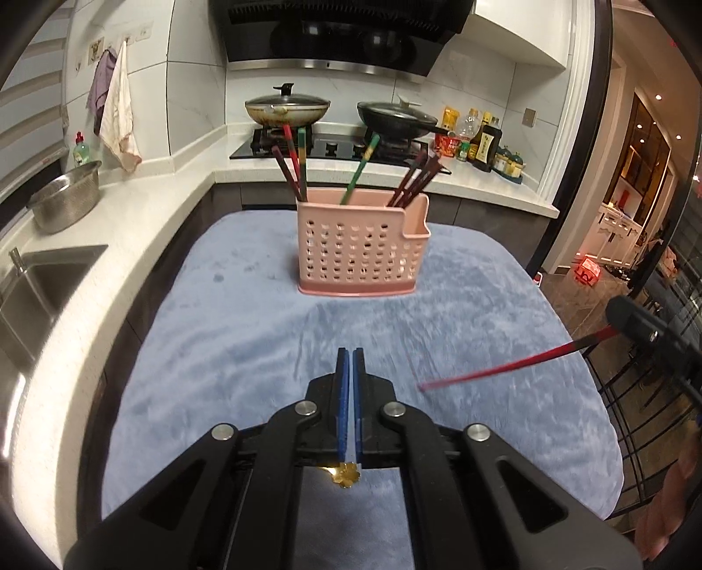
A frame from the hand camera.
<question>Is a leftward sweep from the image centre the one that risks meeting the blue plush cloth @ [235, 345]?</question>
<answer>Yes</answer>
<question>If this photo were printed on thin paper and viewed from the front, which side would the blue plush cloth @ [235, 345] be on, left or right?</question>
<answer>Left</answer>
